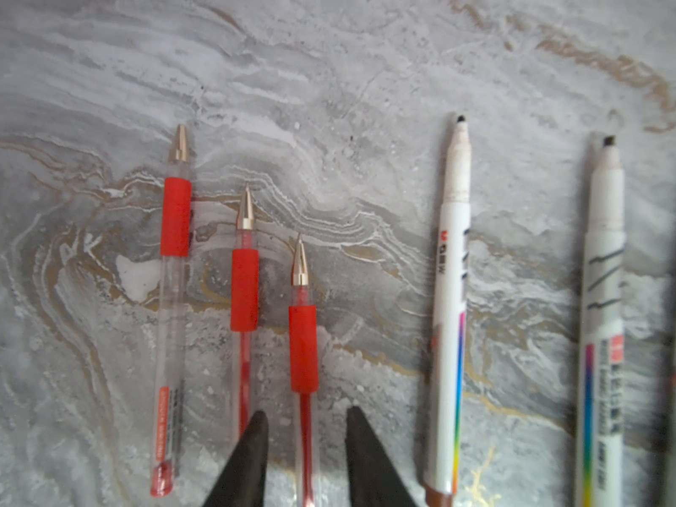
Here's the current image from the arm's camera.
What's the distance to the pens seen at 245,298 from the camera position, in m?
0.104 metres from the camera.

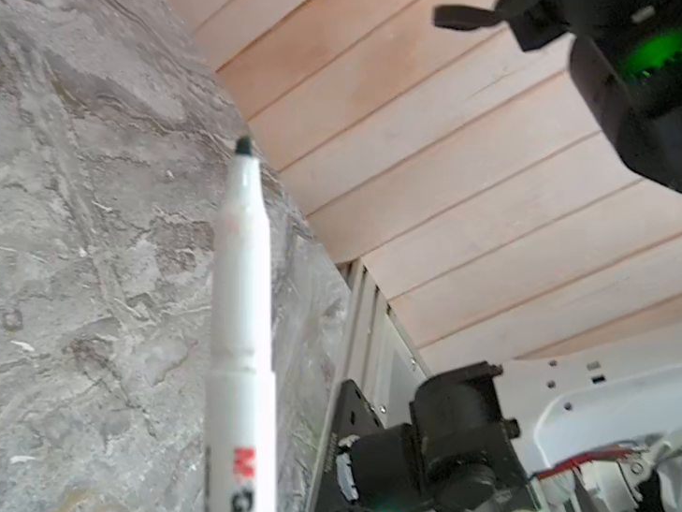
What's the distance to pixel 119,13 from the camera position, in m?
0.525 metres from the camera.

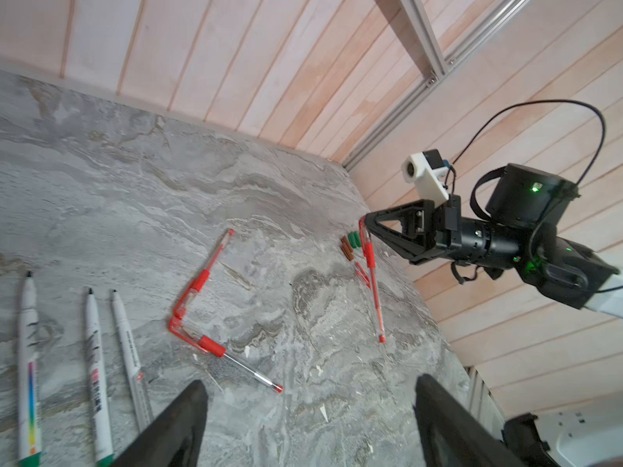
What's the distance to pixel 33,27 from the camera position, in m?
0.315 metres from the camera.

